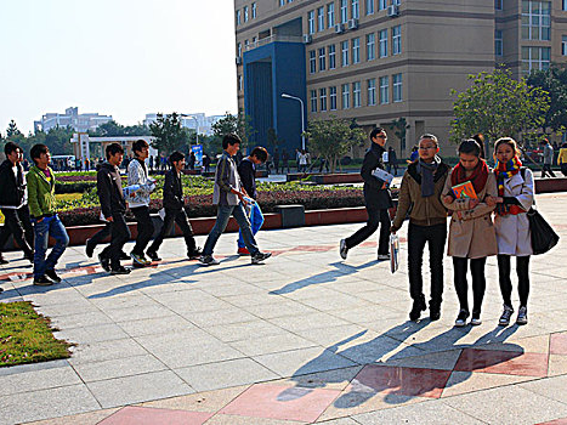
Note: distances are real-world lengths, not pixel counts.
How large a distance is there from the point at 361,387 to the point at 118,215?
5.50 metres

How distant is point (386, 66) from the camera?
55947 millimetres

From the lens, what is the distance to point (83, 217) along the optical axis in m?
13.5

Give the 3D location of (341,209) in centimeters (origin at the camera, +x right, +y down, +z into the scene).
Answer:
(131, -7, 1590)

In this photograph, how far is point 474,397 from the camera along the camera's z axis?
15.4ft

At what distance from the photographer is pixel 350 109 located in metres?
61.1

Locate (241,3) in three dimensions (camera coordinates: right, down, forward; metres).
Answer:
(-4.80, -23.65, 79.39)

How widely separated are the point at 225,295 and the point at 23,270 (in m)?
3.97

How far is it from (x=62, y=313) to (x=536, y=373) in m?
4.74

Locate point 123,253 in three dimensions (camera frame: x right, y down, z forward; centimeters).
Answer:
(-234, 59, 1024)

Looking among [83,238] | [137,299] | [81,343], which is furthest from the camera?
[83,238]

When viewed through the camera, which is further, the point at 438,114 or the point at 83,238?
the point at 438,114

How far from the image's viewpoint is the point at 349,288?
8330 mm

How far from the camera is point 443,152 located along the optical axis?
5528 centimetres

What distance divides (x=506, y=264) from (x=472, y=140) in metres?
1.19

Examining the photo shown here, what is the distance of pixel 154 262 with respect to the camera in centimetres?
1065

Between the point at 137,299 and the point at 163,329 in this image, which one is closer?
the point at 163,329

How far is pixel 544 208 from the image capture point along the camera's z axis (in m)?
17.8

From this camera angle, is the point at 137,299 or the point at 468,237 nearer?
the point at 468,237

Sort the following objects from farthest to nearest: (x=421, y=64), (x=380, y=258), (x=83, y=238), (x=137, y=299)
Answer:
1. (x=421, y=64)
2. (x=83, y=238)
3. (x=380, y=258)
4. (x=137, y=299)

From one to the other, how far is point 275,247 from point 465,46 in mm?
46994

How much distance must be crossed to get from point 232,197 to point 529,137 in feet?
72.7

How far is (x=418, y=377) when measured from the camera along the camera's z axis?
16.9 ft
